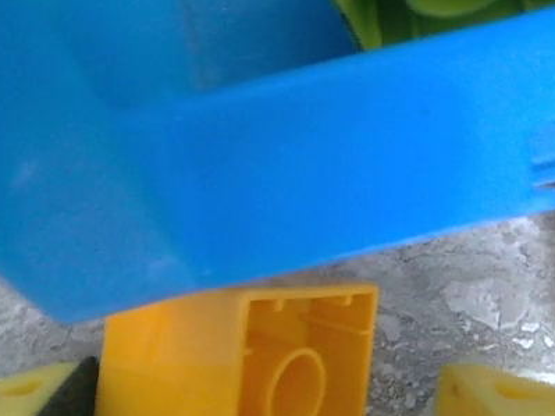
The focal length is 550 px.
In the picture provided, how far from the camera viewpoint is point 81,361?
0.088 meters

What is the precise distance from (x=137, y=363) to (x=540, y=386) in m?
0.058

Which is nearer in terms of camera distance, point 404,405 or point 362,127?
point 362,127

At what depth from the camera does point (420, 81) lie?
0.131ft

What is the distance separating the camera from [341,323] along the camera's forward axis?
0.087m

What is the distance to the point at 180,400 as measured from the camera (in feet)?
0.236

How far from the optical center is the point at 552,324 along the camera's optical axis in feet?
0.322

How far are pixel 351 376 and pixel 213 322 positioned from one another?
0.028m

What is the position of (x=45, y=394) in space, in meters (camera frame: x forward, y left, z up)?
(0.077, 0.033, -0.026)

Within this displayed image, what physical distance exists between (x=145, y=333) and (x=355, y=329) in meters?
0.032

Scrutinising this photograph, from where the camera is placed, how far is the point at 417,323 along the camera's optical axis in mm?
97

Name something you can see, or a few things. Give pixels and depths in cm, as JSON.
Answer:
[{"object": "upturned orange brick", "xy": [244, 404], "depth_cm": 7.4}]

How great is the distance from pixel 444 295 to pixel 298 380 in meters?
0.032

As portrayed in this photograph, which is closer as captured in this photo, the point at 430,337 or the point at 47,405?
the point at 47,405

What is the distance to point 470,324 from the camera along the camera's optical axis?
98mm

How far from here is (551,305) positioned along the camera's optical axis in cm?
9.8

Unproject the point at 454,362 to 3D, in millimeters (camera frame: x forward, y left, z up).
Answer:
(98, -31, -27)
